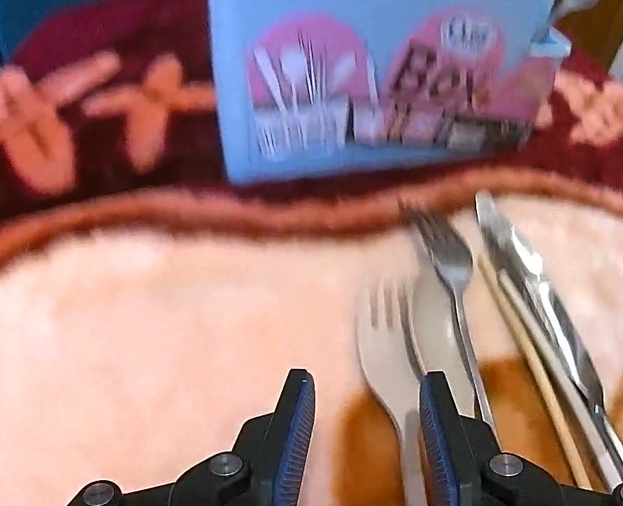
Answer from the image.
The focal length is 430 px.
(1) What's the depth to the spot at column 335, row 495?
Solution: Somewhere near 0.126 metres.
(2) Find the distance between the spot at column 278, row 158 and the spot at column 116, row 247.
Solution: 0.087 metres
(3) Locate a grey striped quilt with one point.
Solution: I'd need a view that shows the grey striped quilt, and this one doesn't.
